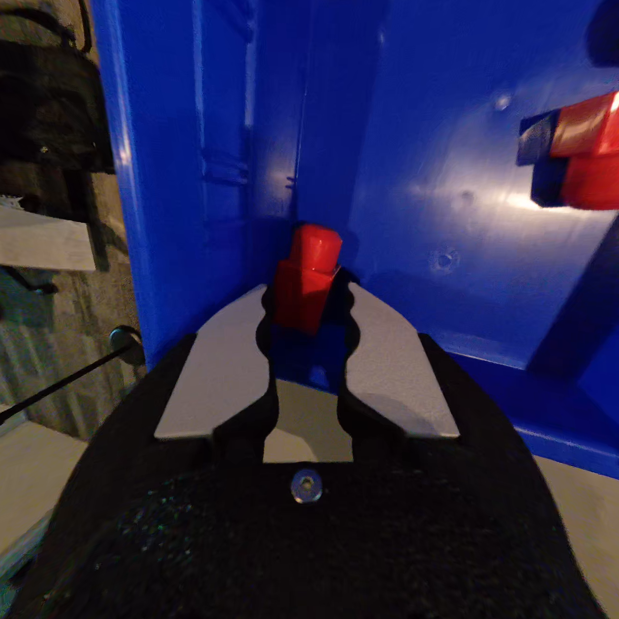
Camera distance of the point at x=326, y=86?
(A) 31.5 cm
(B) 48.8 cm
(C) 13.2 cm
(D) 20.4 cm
C
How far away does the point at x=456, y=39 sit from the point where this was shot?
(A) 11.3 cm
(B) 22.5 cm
A
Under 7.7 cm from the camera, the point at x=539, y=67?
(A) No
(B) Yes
A
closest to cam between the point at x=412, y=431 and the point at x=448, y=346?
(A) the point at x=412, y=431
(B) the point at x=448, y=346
A
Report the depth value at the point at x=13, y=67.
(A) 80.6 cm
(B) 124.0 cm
A
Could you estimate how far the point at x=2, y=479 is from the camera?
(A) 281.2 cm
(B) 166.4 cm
B
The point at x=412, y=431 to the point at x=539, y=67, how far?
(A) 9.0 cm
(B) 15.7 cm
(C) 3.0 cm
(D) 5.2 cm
B
